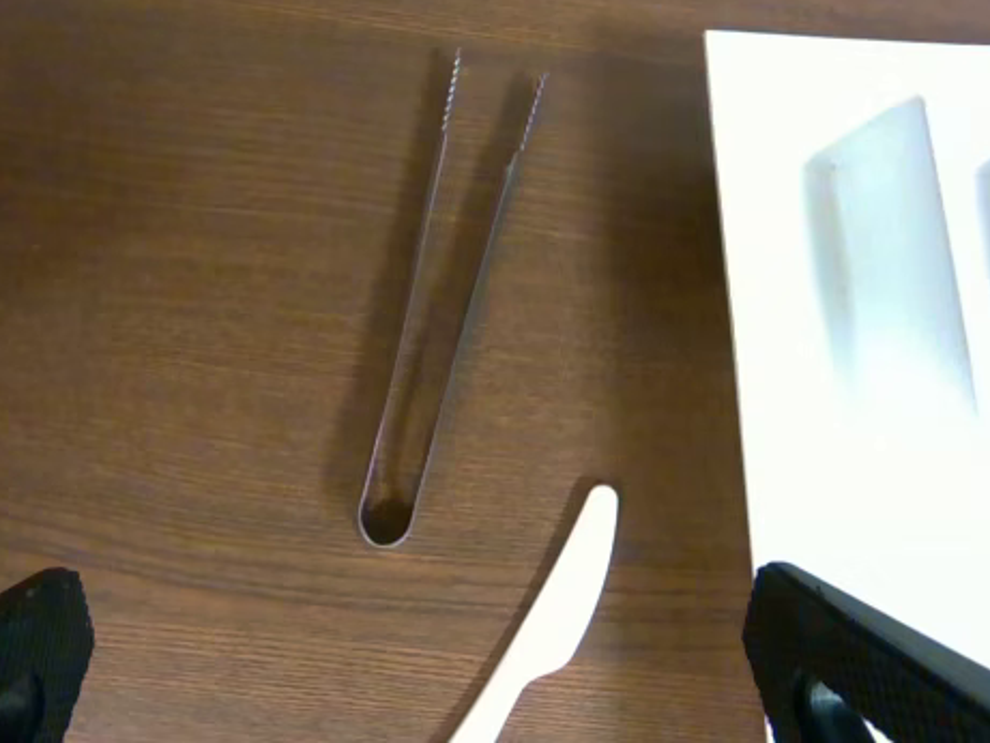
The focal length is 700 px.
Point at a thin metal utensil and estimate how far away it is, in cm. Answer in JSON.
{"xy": [385, 514], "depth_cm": 28.4}
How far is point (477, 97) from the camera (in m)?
0.34
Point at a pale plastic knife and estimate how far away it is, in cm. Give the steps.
Location: (546, 638)
Edge pixels: (529, 613), (579, 641)
Span in pixels = √((579 - 529)² + (641 - 613)²) = 57 px
Physical span ≈ 2.2 cm
Depth = focal length × physical span / span in pixels = 700 × 2.2 / 57 = 27.0 cm
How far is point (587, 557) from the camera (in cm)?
28.0
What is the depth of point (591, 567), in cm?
27.9
